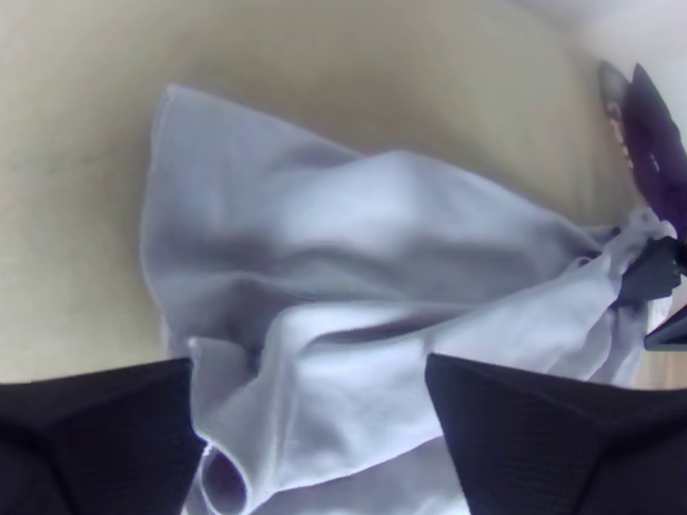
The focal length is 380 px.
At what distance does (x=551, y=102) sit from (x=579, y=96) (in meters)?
0.089

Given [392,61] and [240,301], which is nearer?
[240,301]

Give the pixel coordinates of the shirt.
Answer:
(352,391)

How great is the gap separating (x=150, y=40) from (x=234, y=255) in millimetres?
79

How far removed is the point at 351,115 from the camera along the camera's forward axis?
138 mm

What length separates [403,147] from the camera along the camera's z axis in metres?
0.150

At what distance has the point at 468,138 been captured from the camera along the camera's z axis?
0.175 meters

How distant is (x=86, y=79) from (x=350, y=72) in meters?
0.098

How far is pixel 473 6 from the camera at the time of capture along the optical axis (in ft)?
0.683

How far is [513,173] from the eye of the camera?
0.631 ft

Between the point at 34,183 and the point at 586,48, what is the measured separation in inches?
21.20

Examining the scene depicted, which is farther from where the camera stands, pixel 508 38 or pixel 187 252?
pixel 508 38

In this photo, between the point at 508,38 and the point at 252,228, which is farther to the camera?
the point at 508,38

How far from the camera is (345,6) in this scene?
0.479ft

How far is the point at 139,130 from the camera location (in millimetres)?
97

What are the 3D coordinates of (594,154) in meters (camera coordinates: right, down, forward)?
(0.224, -0.092, 0.280)

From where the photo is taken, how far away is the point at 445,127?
16.6cm

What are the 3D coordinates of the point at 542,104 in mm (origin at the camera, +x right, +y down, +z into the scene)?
(143, -109, 232)
